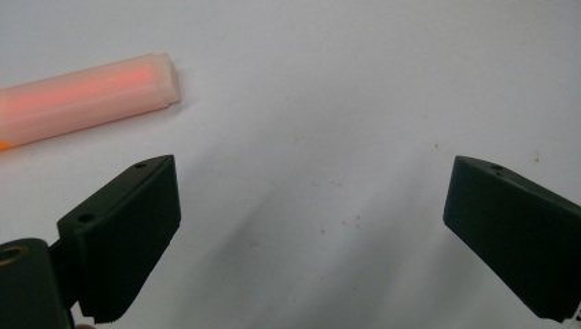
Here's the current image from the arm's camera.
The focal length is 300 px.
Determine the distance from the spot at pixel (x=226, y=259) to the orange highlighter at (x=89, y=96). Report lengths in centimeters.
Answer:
9.6 cm
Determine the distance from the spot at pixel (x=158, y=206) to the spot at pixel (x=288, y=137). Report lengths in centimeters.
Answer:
7.1 cm
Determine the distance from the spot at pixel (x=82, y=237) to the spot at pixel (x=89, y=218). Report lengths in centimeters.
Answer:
0.6 cm
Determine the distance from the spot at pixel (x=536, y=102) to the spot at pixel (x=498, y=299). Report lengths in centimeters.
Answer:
9.3 cm
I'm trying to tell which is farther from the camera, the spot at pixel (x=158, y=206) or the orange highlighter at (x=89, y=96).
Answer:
the orange highlighter at (x=89, y=96)
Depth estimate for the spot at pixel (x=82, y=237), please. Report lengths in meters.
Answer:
0.056 m
